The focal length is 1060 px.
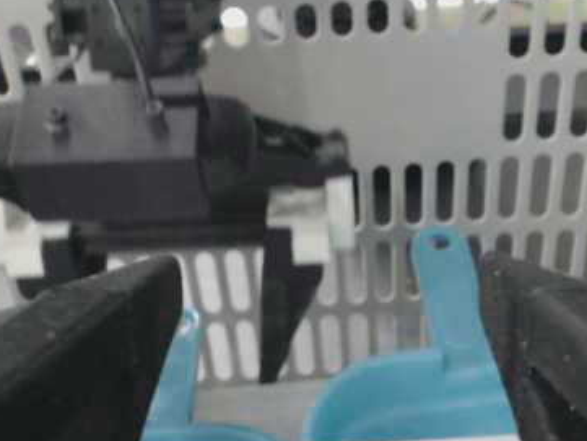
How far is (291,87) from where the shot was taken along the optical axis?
468 mm

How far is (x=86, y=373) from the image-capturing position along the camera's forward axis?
0.379 ft

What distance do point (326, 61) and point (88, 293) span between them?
346 millimetres

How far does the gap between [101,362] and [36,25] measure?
0.359 metres

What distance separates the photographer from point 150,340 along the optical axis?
141 mm

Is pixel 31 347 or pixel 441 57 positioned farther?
pixel 441 57

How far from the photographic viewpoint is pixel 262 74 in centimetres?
46.4

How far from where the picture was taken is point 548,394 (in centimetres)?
12.9

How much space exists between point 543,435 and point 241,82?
35.4 cm

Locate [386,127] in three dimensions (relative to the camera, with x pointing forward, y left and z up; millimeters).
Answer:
(477, -42, 42)

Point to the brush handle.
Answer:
(174,355)

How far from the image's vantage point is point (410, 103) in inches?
18.59

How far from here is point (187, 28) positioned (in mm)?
342

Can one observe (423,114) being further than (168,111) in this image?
Yes

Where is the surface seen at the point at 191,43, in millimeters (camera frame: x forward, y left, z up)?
(344, 33, 57)

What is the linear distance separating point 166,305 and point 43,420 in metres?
0.048

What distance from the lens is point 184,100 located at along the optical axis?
13.42 inches

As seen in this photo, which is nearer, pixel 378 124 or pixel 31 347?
pixel 31 347
